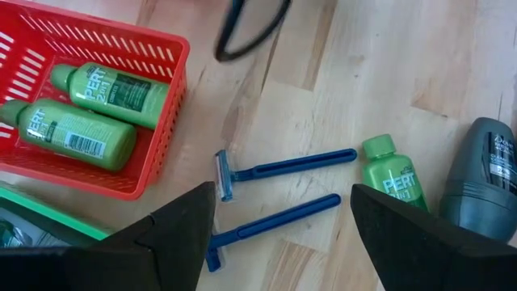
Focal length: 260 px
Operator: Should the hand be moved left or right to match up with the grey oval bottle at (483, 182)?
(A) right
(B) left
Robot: A
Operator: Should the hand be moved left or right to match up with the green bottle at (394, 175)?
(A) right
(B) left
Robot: A
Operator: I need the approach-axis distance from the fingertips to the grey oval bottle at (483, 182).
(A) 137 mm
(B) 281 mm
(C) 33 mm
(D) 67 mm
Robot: D
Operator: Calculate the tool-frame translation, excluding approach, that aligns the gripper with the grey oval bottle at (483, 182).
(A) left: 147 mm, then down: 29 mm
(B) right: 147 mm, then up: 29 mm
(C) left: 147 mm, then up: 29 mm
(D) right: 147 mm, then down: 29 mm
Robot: D
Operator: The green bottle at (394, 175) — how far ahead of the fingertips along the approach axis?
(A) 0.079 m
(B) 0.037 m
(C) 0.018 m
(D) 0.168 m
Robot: A
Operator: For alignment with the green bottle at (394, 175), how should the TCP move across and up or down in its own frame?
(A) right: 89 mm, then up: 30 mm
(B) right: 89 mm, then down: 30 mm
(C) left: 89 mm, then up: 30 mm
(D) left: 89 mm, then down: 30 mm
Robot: B
